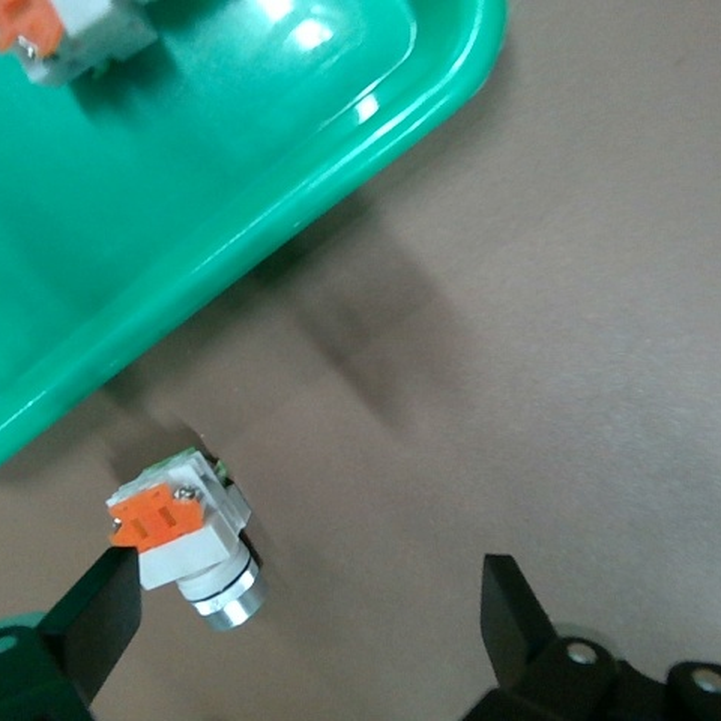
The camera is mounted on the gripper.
Input: If the green tray @ 48,226 were pushed to the right in the image, would it end up nearer the photo's centre?
Output: Yes
Input: Suppose a robot drags the green tray @ 48,226 a little to the left. Relative to the image, is that toward the centre or away from the centre?
Output: Away from the centre
Input: If the photo were rotated a quarter turn clockwise, would the orange block @ 2,29 end up nearer the top or bottom?
Output: Top
